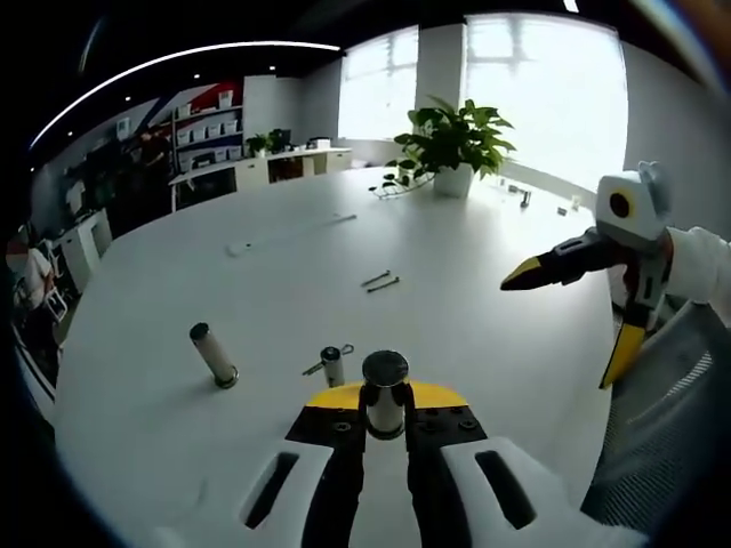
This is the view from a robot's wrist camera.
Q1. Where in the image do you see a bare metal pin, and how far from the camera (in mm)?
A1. <387, 392>, 97 millimeters

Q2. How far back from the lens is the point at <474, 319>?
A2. ~274 millimeters

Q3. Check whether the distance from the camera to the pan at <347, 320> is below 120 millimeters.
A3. There isn't a pan in this view.

